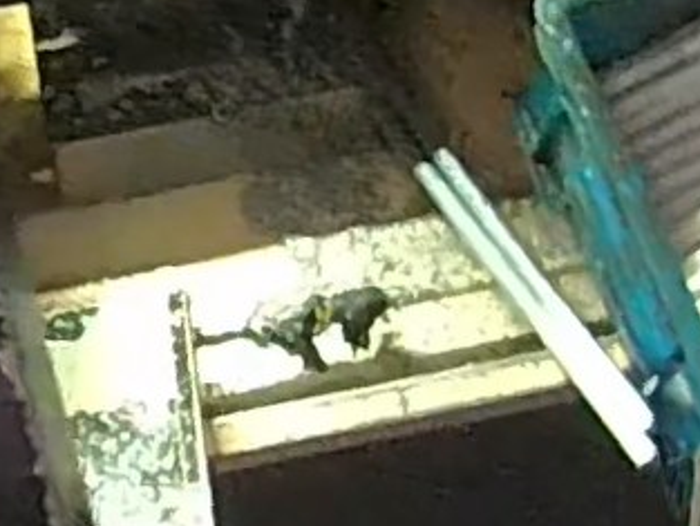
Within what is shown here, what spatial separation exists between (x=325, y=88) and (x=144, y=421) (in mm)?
257

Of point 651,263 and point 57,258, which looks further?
point 57,258

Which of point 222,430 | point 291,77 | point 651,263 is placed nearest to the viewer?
point 651,263

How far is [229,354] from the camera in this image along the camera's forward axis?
0.738 metres

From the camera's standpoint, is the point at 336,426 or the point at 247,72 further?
the point at 247,72

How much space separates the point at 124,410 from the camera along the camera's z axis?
64.2 centimetres

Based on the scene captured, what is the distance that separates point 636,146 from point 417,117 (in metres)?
0.170

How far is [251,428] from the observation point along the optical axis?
2.082ft

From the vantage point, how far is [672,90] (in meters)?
0.651

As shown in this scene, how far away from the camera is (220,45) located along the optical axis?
31.21 inches

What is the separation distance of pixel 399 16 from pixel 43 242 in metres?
0.268

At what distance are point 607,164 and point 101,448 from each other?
27.9 cm

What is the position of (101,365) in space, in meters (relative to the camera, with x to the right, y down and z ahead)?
(-0.127, 0.053, 0.653)

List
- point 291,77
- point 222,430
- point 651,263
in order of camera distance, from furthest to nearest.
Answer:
1. point 291,77
2. point 222,430
3. point 651,263

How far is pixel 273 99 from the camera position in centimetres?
79.7

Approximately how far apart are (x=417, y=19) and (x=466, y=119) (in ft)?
0.223

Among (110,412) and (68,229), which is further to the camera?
(68,229)

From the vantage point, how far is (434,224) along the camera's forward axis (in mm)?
777

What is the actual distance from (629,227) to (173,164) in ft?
1.153

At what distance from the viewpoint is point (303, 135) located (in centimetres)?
79.8

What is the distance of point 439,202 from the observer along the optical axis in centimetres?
75.0

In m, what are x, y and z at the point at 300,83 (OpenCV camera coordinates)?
(-0.030, -0.111, 0.792)

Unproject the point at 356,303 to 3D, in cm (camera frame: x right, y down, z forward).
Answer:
(0.4, 2.2, 70.8)
